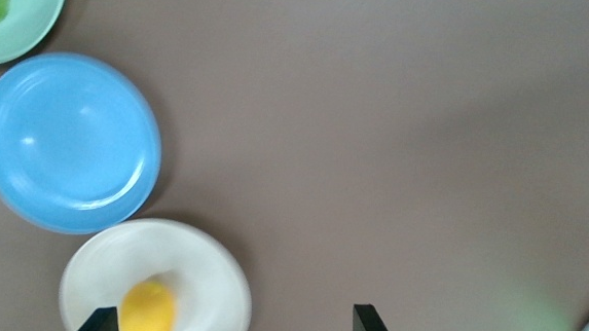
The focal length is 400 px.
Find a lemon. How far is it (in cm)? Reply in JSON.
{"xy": [147, 315], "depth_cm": 43.5}
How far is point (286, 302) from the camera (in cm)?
50.0
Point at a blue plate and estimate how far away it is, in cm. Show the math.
Location: (69, 150)
Edges: (10, 70), (127, 216)
Apparent size = √((127 − 10)² + (216 − 70)²) = 187 px
Real size ≈ 19.2 cm
Distance from the camera = focal length × real size ÷ apparent size = 400 × 19.2 ÷ 187 = 41.1 cm
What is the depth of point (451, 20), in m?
0.411
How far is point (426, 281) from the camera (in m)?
0.489
